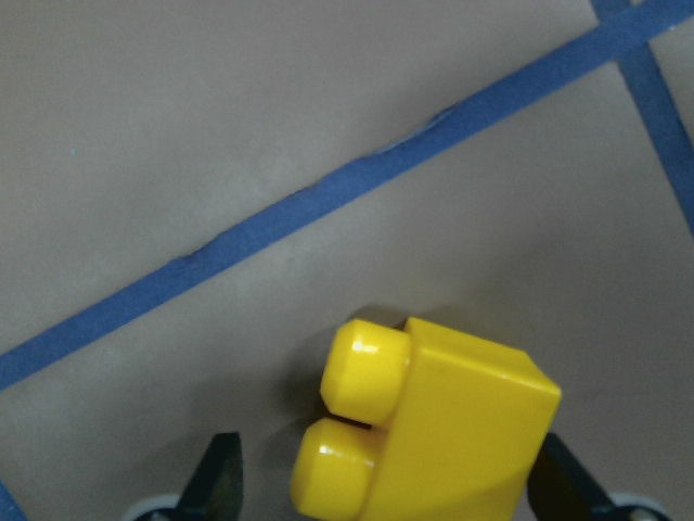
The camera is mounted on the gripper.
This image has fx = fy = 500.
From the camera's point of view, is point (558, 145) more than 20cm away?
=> No.
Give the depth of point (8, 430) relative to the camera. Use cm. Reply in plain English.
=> 16.6cm.
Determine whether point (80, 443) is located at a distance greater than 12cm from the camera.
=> Yes.
